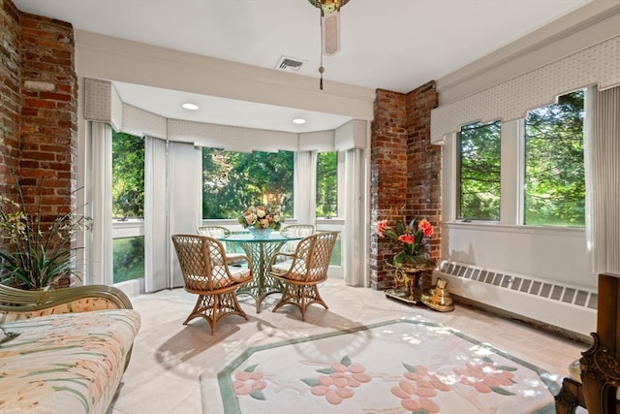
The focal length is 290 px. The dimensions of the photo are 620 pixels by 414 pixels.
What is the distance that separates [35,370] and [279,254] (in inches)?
84.3

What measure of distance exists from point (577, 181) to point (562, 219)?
13.6 inches

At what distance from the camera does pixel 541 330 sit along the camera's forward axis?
2.60 metres

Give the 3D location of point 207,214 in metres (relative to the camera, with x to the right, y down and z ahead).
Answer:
(-1.58, 0.12, 4.43)

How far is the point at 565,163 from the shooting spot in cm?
257

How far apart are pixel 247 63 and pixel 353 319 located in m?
2.98

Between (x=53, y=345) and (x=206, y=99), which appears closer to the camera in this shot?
(x=53, y=345)

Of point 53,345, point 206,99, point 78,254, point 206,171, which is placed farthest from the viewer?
point 206,171

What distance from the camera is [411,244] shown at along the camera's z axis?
3.41 metres

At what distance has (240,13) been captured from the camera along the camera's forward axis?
2.34 metres

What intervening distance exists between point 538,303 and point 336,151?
10.6 feet

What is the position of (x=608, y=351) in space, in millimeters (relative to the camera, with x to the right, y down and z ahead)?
(1157, 559, 1106)

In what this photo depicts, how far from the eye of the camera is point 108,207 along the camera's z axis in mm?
2994

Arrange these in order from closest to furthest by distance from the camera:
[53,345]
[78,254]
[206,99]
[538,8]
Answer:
1. [53,345]
2. [538,8]
3. [78,254]
4. [206,99]

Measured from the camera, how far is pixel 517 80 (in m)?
2.69

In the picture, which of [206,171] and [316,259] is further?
[206,171]

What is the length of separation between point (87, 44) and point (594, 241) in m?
4.60

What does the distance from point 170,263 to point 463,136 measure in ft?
13.7

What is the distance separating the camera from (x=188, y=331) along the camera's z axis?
2.60 m

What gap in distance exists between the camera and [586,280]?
2316 millimetres

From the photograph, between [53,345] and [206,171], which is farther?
[206,171]

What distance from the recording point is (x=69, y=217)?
247 centimetres

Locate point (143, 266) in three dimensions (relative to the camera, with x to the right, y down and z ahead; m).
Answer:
(-2.23, 0.79, 3.84)
